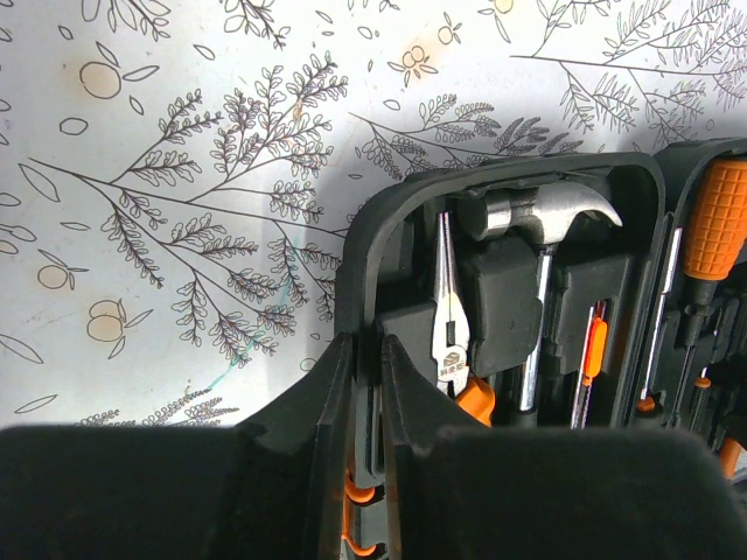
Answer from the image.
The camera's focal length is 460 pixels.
A curtain drawn across the picture starting from the left side would cover which first, the hammer at [543, 210] or the thicker screwdriver at [717, 232]?
Answer: the hammer
If a tool sweeps the thicker screwdriver at [717, 232] rightward in the camera image, does the thicker screwdriver at [717, 232] get closer to the hammer at [543, 210]?
Answer: no
